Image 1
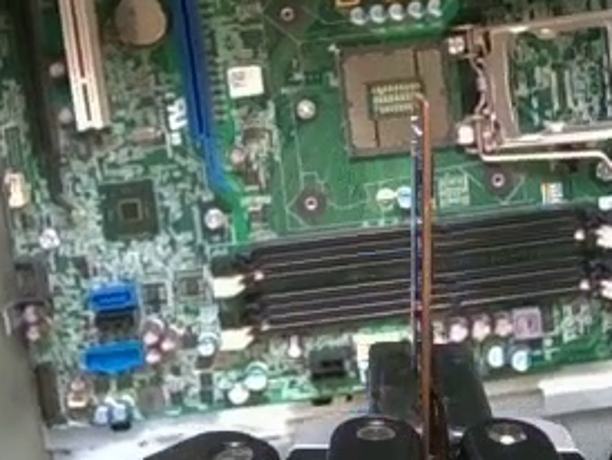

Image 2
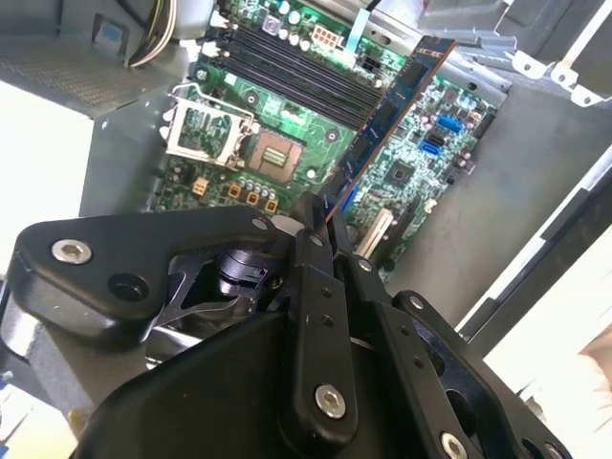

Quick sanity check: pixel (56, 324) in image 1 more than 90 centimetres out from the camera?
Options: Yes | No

No

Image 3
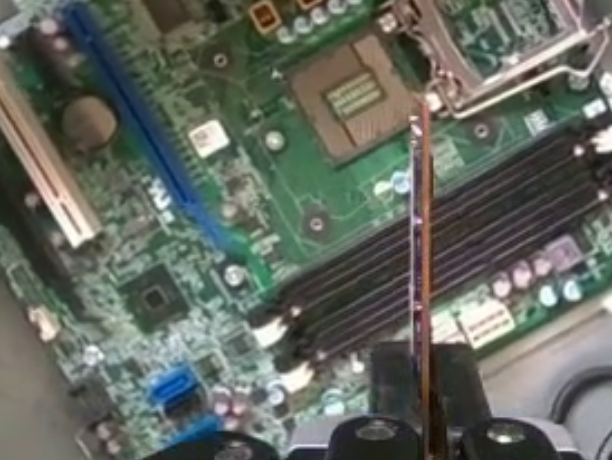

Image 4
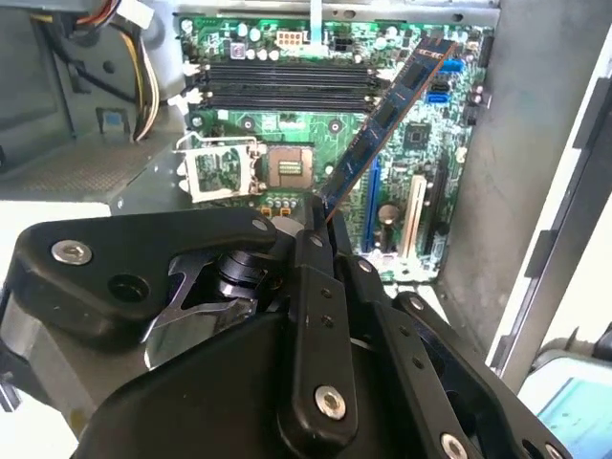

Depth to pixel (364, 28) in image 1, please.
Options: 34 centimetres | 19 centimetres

34 centimetres

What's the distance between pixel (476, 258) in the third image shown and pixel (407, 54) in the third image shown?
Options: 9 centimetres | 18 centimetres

9 centimetres

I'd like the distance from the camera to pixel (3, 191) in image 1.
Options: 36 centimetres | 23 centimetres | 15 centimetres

36 centimetres

